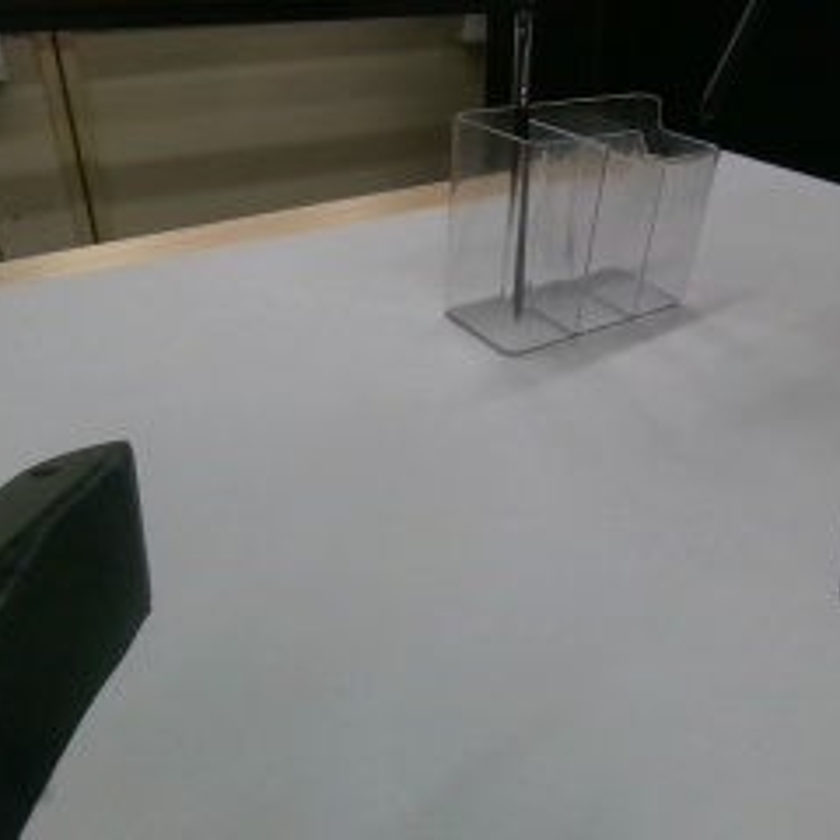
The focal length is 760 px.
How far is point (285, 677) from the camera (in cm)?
21.0
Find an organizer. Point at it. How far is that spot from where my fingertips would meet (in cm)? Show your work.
Where the fingertips would meet: pixel (485, 471), depth ≈ 11.4 cm
Organizer: pixel (582, 183), depth ≈ 33.0 cm
Forward = object depth − fingertip depth = 33.0 − 11.4 = 21.6 cm
Right of the fingertips ≈ 6.1 cm
Down from the fingertips ≈ -11.1 cm
Straight-line distance = √(forward² + right² + down²) = √(21.6² + 6.1² + (-11.1)²) = 25.0 cm
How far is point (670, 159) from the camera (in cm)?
35.5
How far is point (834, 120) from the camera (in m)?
1.090
